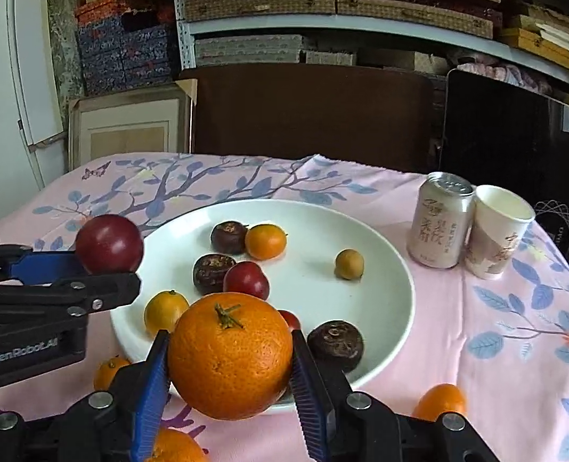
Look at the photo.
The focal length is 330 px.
**Question:** Let me know whether point (86, 168) is farther from the camera than 100 cm.
(A) Yes (B) No
**Answer:** (B)

**Question:** How far is point (476, 290) located from point (286, 439)?
(A) 82.9 cm (B) 24.3 cm (C) 44.9 cm
**Answer:** (B)

**Question:** how far is it point (86, 168) to point (88, 54)
(A) 186.6 cm (B) 572.8 cm (C) 327.0 cm (D) 106.5 cm
**Answer:** (D)

**Question:** Now determine: point (472, 42) or point (188, 67), which is farther from the camera?
(A) point (472, 42) (B) point (188, 67)
**Answer:** (B)

**Question:** Now determine: point (88, 54) or point (260, 354), which is farther from the camera?
(A) point (260, 354) (B) point (88, 54)
**Answer:** (B)

